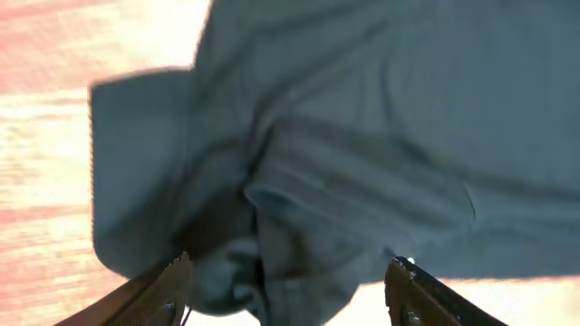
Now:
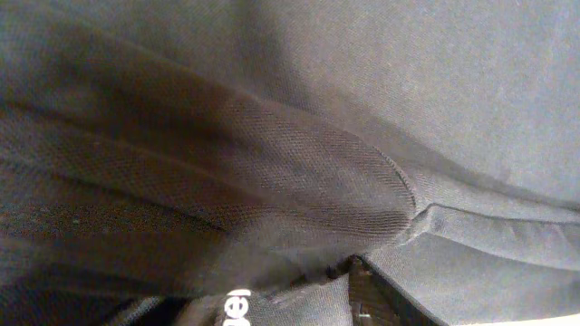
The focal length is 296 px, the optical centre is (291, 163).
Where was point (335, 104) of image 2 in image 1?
[434, 147]
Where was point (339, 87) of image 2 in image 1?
[435, 138]
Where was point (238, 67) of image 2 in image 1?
[388, 139]
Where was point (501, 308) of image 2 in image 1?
out of view
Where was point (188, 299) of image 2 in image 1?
on the gripper
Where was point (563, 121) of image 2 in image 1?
out of view
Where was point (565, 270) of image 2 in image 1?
out of view
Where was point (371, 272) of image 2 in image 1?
on the gripper
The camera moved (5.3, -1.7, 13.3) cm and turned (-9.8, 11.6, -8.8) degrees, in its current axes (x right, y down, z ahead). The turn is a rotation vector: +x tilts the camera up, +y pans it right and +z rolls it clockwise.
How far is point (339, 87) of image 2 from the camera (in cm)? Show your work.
In image 1: (435, 138)
Lens distortion: small
With the camera's turn undone = (435, 138) rotated by (9.8, -11.6, 8.8) degrees = (375, 107)
Shift in x = 375 − 339 = 36 px
Pixels from centre = 375 − 291 = 84 px
Depth = (focal length × move right − pixels from centre × move ahead) ÷ shift = (296 × 5.3 − 84 × 13.3) ÷ 36 = (1568.8 − 1117.2) ÷ 36 = 451.6 ÷ 36 = 12.5 cm
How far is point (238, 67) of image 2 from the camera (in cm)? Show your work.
In image 1: (388, 139)
Lens distortion: small
With the camera's turn undone = (388, 139) rotated by (9.8, -11.6, 8.8) degrees = (333, 100)
Shift in x = 333 − 238 = 95 px
Pixels from centre = 333 − 291 = 42 px
Depth = (focal length × move right − pixels from centre × move ahead) ÷ shift = (296 × 5.3 − 42 × 13.3) ÷ 95 = (1568.8 − 558.6) ÷ 95 = 1010.2 ÷ 95 = 10.6 cm
